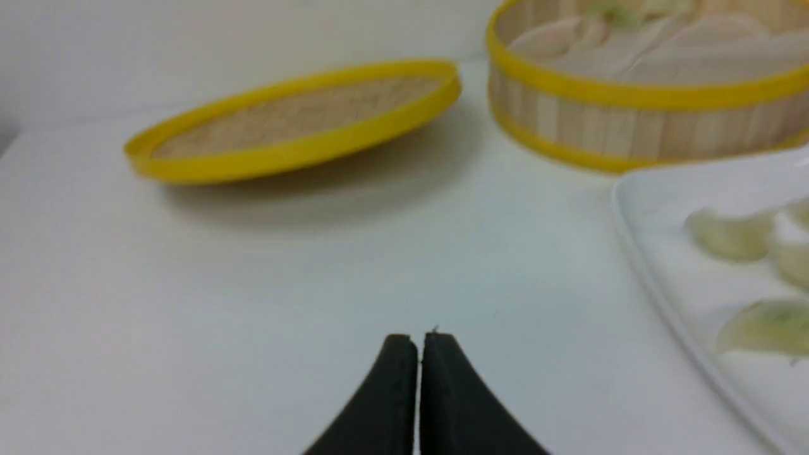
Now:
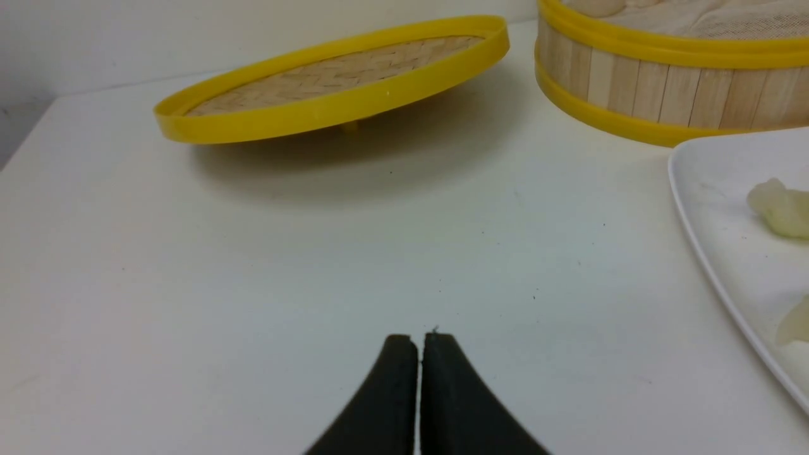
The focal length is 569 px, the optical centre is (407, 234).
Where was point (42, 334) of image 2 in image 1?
[17, 375]
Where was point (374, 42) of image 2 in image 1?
[336, 78]
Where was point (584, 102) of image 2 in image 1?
[535, 136]
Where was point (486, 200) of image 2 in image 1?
[449, 230]
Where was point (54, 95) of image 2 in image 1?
[17, 129]
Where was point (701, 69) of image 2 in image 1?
[638, 110]
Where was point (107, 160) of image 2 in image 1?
[73, 198]
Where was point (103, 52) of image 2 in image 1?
[66, 90]
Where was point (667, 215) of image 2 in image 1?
[613, 240]
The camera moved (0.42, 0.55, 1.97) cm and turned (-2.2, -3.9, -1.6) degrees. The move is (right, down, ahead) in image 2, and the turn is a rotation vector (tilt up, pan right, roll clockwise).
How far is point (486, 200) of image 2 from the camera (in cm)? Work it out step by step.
Same point in image 1: (449, 230)
Lens distortion: small
Without the rotation = (449, 230) rotated by (2.2, 3.9, 1.6) degrees = (489, 210)
Disparity in y = 210 - 200 = 10 px
Pixels from centre = 210 - 234 = -24 px
Depth = (focal length × move down - pixels from centre × move ahead) / disparity = (569 × 0.55 - (-24) × 1.97) / 10 = (312.95 - (-47.28)) / 10 = 360.23 / 10 = 36.0 cm
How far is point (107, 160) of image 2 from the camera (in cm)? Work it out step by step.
Same point in image 1: (73, 198)
Lens distortion: small
Without the rotation = (73, 198) rotated by (2.2, 3.9, 1.6) degrees = (124, 169)
Disparity in x = 124 - 107 = 17 px
Pixels from centre = 124 - 407 = -283 px
Depth = (focal length × move right - pixels from centre × move ahead) / disparity = (569 × 0.42 - (-283) × 1.97) / 17 = (238.98 - (-557.51)) / 17 = 796.49 / 17 = 46.9 cm
